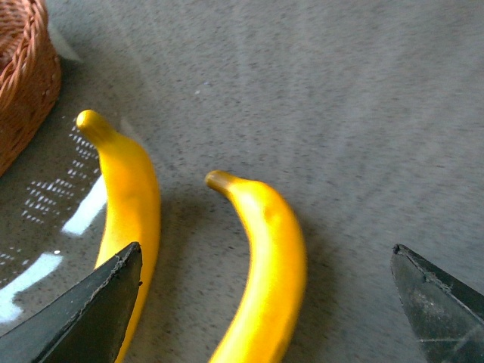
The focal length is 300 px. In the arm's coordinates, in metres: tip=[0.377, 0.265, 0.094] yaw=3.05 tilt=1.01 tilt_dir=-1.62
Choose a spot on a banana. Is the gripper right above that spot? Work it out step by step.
Banana: at (133, 215)
Where the gripper would land: (265, 294)
Error right in the image ≈ -0.093 m
Error up in the image ≈ 0.053 m
Image right, in the arm's axes = (cos(yaw), sin(yaw)) = (cos(3.05), sin(3.05)) = (-0.996, 0.091)
Image up, in the arm's axes = (-sin(yaw), cos(yaw)) = (-0.091, -0.996)
Move = error right × image right + error up × image up = -0.093 × (-0.996, 0.091) + 0.053 × (-0.091, -0.996) = (0.088, -0.061) m
Goal = tip + move = (0.377, 0.265) + (0.088, -0.061) = (0.465, 0.204) m
Length of the move = √(0.088² + (-0.061)²) = 0.107 m
Lined up (within 0.02 m)? 0.107 ≥ 0.02, so no
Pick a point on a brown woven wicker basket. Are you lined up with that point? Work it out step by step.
Brown woven wicker basket: at (29, 60)
Where the gripper would land: (265, 294)
Error right in the image ≈ -0.187 m
Error up in the image ≈ 0.175 m
Image right, in the arm's axes = (cos(yaw), sin(yaw)) = (cos(3.05), sin(3.05)) = (-0.996, 0.091)
Image up, in the arm's axes = (-sin(yaw), cos(yaw)) = (-0.091, -0.996)
Move = error right × image right + error up × image up = -0.187 × (-0.996, 0.091) + 0.175 × (-0.091, -0.996) = (0.170, -0.191) m
Goal = tip + move = (0.377, 0.265) + (0.170, -0.191) = (0.547, 0.074) m
Length of the move = √(0.170² + (-0.191)²) = 0.256 m
Lined up (within 0.02 m)? 0.256 ≥ 0.02, so no
